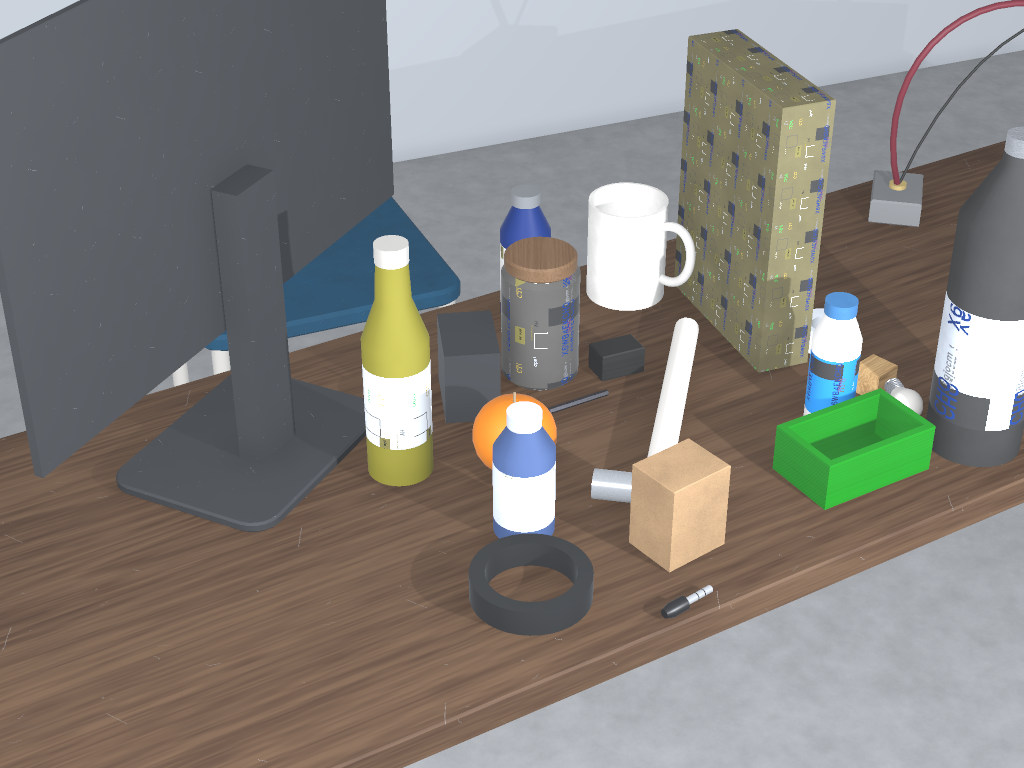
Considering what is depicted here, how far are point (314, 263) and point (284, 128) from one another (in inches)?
52.29

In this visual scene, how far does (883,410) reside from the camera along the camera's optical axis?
156.1 centimetres

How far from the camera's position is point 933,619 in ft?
8.98

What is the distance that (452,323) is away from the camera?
1.61 meters

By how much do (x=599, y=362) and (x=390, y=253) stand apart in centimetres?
32.6

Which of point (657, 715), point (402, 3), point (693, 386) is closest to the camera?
point (693, 386)

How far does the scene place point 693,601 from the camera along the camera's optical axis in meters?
1.37

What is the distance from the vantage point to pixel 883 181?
197.7 cm

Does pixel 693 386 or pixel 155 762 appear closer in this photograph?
pixel 155 762

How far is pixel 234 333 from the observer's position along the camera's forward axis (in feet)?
4.80

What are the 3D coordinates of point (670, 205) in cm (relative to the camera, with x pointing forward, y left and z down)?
(400.0, -37.7, -42.4)

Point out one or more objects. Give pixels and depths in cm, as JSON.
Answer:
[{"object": "bottle", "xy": [396, 373], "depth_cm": 145.2}, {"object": "tray", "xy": [848, 436], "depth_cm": 156.4}]

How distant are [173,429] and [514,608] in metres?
0.42

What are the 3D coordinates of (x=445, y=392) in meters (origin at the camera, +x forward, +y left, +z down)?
(1.583, 0.063, 0.008)

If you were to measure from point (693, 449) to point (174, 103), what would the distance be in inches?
20.08

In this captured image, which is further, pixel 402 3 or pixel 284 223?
pixel 402 3

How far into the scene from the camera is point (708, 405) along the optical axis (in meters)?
1.63

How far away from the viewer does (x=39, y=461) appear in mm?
1274
